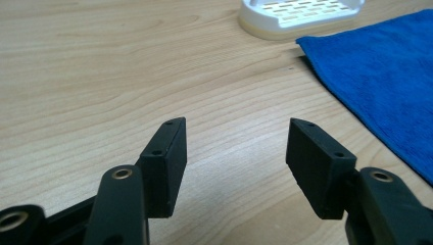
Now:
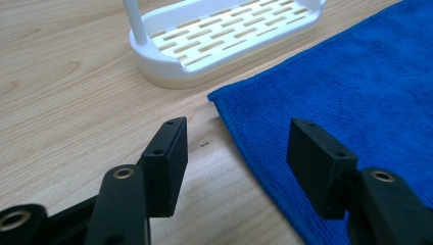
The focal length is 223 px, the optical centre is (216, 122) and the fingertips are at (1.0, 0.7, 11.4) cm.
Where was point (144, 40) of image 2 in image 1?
[255, 3]
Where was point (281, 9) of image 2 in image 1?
[331, 5]
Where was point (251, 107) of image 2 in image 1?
[318, 53]
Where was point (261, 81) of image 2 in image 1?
[324, 40]
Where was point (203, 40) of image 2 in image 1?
[284, 13]
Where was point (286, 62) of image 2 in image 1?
[337, 35]
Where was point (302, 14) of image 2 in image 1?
[346, 10]
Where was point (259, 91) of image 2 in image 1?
[323, 46]
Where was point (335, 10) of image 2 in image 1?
[365, 14]
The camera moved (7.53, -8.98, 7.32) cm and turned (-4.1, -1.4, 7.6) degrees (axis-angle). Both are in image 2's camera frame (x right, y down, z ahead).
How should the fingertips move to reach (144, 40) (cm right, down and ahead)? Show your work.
In image 1: (255, 3)
Lens distortion: small
With the camera's turn undone = (255, 3) rotated by (4.1, 1.4, -7.6) degrees = (244, -24)
Disparity in x = 244 - 144 = 100 px
Pixels from centre = 244 - 216 = 28 px
Depth = (focal length * move right - pixels from centre * move ahead) / disparity = (223 * 7.53 - 28 * 7.32) / 100 = (1679.19 - 204.96) / 100 = 1474.23 / 100 = 14.7 cm
Right of the camera = (x - centre x) * depth / focal length = (144 - 216) * 14.7 / 223 = -4.7 cm
Down from the camera = (y - centre y) * depth / focal length = (40 - 122) * 14.7 / 223 = -5.4 cm
Offset = (right, down, depth) - fingertips = (-4.7, -5.4, 14.7) - (1.0, 0.7, 11.4) = (-5.7, -6.1, 3.3) cm
Would the fingertips close on that exact spot? no
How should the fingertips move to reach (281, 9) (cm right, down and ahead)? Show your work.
In image 1: (331, 5)
Lens distortion: small
With the camera's turn undone = (331, 5) rotated by (4.1, 1.4, -7.6) degrees = (325, -33)
Disparity in x = 325 - 281 = 44 px
Pixels from centre = 325 - 216 = 109 px
Depth = (focal length * move right - pixels from centre * move ahead) / disparity = (223 * 7.53 - 109 * 7.32) / 44 = (1679.19 - 797.88) / 44 = 881.31 / 44 = 20.0 cm
Right of the camera ≈ 5.8 cm
Down from the camera ≈ -10.3 cm
Offset = (right, down, depth) - fingertips = (5.8, -10.3, 20.0) - (1.0, 0.7, 11.4) = (4.8, -11.0, 8.6) cm
Would the fingertips close on that exact spot? no
